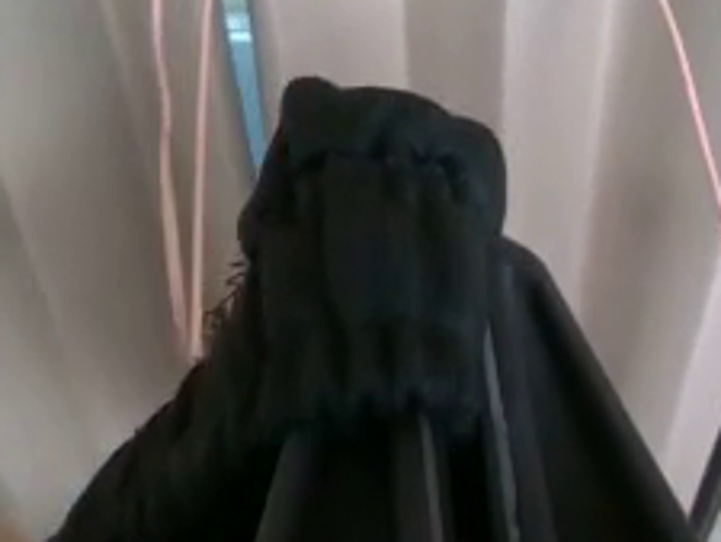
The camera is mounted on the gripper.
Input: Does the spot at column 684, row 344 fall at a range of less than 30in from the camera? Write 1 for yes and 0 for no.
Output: 0
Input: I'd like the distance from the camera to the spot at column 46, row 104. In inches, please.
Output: Roughly 33.3in
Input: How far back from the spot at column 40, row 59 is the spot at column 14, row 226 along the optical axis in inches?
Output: Roughly 7.4in
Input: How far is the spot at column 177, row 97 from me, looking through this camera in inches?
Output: Roughly 32.5in
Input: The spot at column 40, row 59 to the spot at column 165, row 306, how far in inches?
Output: Roughly 13.1in
